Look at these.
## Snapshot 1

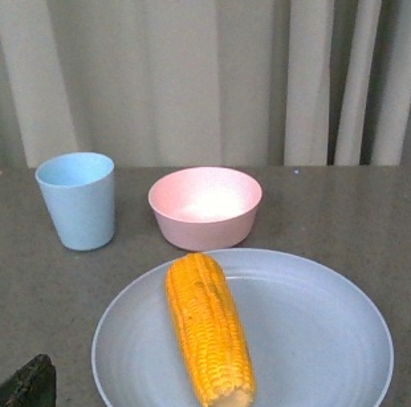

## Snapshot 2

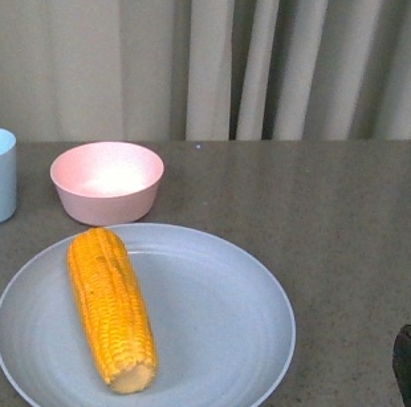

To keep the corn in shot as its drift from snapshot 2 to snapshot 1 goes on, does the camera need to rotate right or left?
right
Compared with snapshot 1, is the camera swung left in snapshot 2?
no
